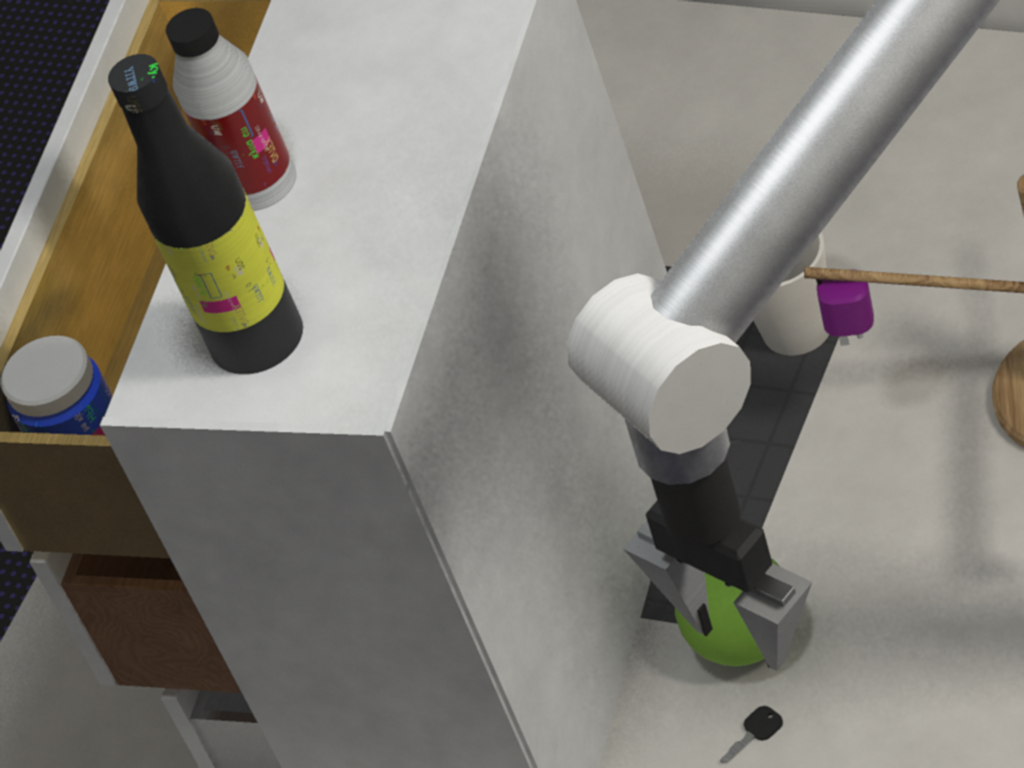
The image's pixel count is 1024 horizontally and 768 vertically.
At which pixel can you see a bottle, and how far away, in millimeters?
[205,228], 2107 millimeters

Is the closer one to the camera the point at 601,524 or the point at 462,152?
the point at 462,152

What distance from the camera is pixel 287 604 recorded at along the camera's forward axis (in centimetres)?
231.1

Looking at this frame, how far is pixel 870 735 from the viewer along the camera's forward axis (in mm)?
2475

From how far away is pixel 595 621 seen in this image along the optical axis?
8.199ft

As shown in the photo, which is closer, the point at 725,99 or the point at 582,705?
the point at 582,705

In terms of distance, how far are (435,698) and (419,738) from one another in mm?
55

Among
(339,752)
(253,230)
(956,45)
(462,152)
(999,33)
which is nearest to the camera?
(956,45)

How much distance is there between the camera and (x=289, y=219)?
2280 mm

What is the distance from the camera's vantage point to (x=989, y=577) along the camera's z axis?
99.82 inches

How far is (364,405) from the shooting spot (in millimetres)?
2160

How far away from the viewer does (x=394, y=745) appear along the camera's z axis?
2.42 metres

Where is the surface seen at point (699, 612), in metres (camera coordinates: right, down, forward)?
(0.108, 0.131, 2.085)

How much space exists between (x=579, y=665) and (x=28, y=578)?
4.765 ft

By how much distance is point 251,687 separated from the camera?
7.880ft

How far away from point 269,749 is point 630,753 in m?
0.25

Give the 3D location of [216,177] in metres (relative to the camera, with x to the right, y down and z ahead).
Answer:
(-0.171, -0.120, 2.100)

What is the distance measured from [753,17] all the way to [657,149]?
0.16 meters
